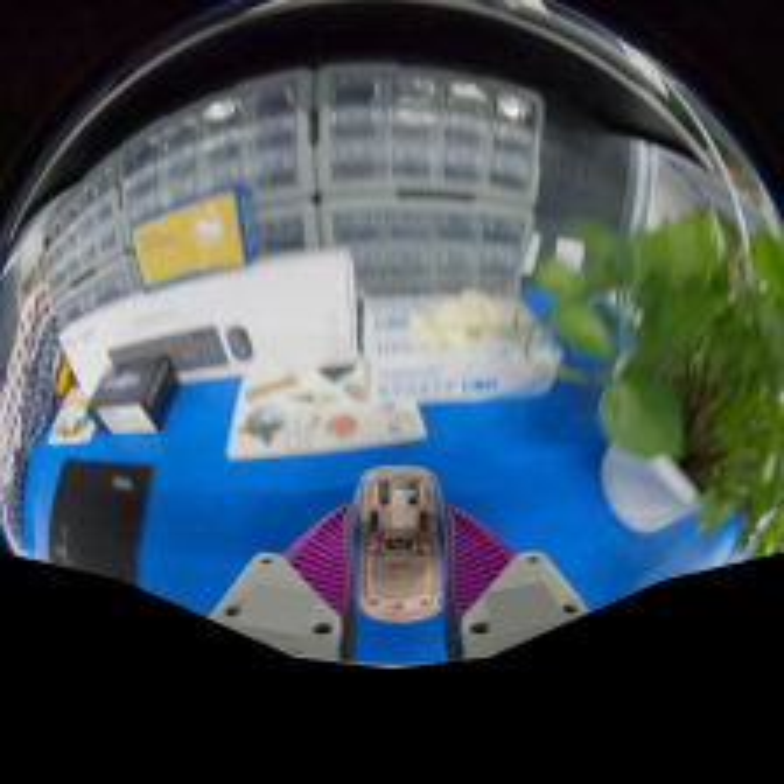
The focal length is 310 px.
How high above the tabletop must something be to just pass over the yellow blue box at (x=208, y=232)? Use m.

0.229 meters

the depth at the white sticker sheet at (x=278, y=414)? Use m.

0.326 meters

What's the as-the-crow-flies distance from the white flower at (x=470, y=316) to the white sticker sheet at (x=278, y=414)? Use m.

0.235 meters

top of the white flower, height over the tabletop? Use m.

0.100 meters

